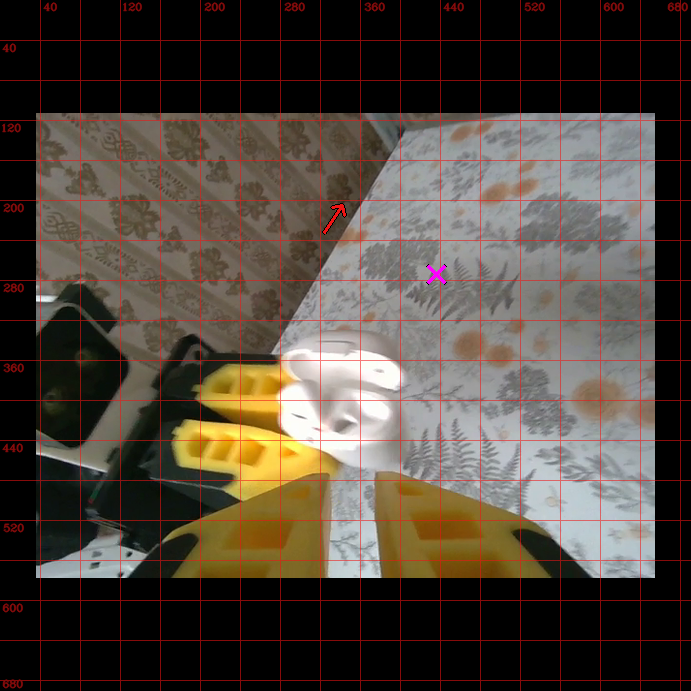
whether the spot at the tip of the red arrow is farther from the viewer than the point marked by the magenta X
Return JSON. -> {"result": true}
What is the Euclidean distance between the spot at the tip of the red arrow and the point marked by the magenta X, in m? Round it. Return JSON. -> {"result_m": 0.35}
